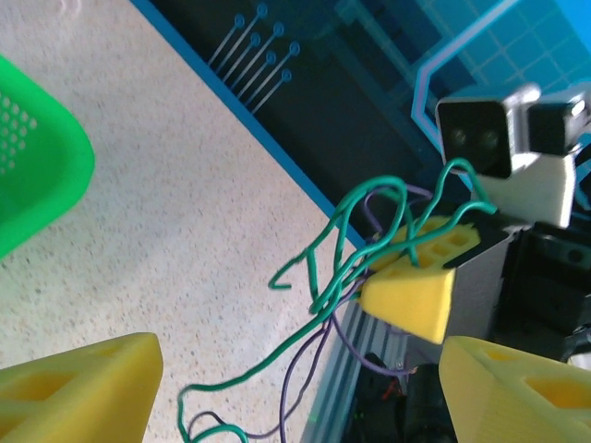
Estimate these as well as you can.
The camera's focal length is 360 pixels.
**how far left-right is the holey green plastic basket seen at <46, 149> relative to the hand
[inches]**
Left 7.6 inches.

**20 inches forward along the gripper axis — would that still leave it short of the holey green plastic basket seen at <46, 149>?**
No.

